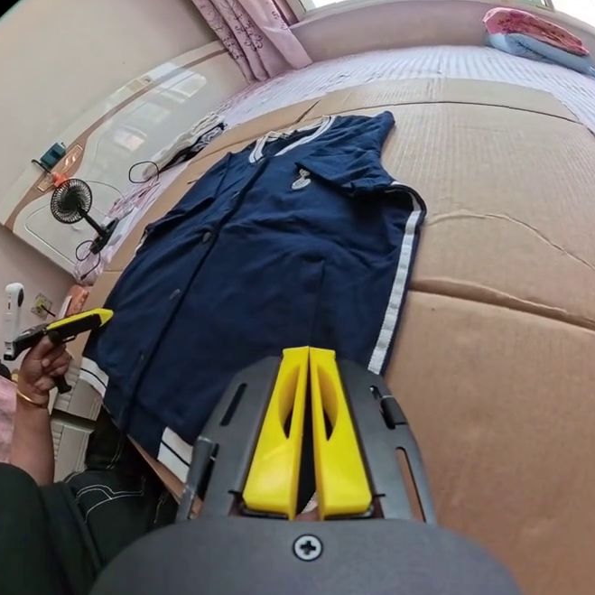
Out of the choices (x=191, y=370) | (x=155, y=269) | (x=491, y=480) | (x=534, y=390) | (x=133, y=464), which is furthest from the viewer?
(x=155, y=269)

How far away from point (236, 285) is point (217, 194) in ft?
1.285

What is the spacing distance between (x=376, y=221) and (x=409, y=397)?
0.238 metres

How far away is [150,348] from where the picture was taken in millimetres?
423

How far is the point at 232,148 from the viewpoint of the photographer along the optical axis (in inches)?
36.57

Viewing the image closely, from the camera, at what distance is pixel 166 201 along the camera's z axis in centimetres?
96.7

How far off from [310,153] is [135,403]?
62.1 centimetres

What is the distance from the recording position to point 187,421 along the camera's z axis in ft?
0.971

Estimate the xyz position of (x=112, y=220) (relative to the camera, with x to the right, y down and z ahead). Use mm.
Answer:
(-1133, -528, 1334)

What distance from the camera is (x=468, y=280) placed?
10.11 inches

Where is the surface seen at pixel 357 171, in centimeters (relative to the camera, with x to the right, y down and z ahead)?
(9.7, -21.6, 40.7)

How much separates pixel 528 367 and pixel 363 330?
0.180 m

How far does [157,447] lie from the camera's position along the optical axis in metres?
0.308

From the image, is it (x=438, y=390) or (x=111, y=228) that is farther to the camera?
(x=111, y=228)

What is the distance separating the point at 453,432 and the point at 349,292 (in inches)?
7.50

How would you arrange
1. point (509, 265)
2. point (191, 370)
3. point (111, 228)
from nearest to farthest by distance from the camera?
point (509, 265) < point (191, 370) < point (111, 228)

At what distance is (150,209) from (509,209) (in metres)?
1.259

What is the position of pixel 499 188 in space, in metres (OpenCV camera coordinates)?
(0.302, -0.186, 0.305)

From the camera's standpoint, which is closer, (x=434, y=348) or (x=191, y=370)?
(x=434, y=348)

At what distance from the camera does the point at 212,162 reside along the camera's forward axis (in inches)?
37.19

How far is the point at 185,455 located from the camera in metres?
0.271

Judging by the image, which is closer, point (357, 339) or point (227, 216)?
point (357, 339)

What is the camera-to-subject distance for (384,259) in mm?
302
